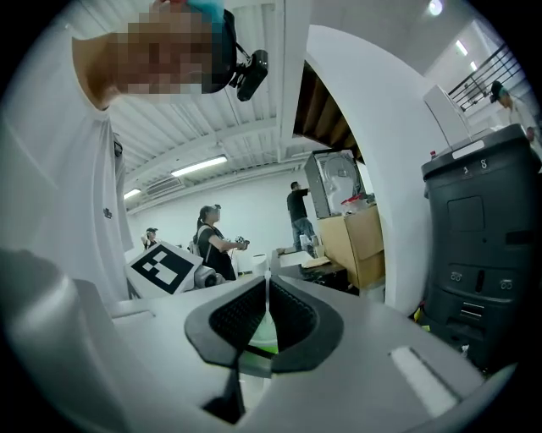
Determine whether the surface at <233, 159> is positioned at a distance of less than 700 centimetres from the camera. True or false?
True
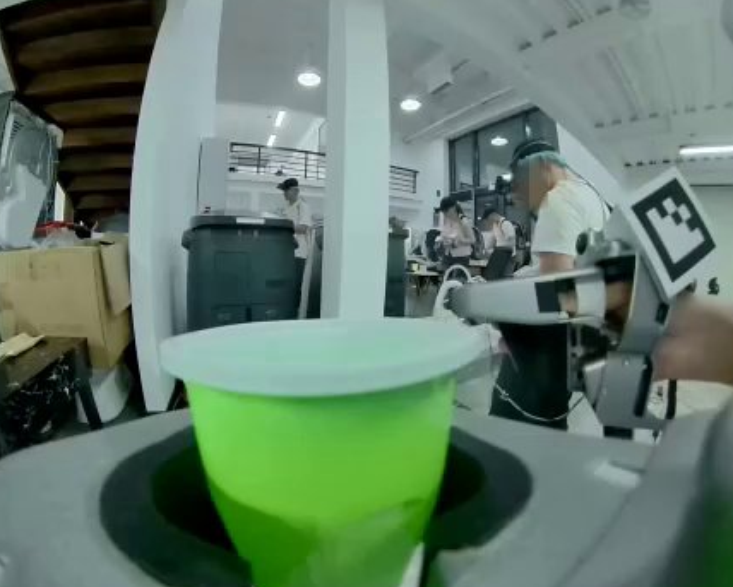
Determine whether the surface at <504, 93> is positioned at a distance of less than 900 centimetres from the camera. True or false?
True
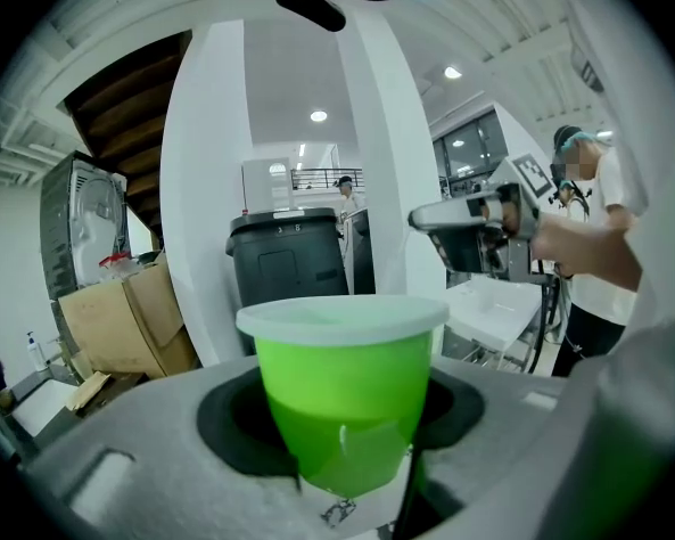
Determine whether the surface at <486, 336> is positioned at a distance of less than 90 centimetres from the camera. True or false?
True
